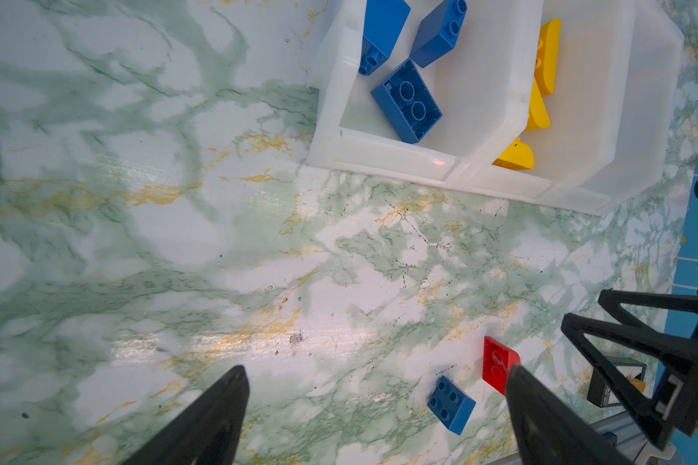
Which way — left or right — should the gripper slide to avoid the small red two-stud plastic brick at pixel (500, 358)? Left.
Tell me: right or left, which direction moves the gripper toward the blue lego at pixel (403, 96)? Right.
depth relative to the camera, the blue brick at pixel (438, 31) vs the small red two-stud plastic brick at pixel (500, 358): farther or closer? Closer.
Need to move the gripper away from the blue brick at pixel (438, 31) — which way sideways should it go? Left.
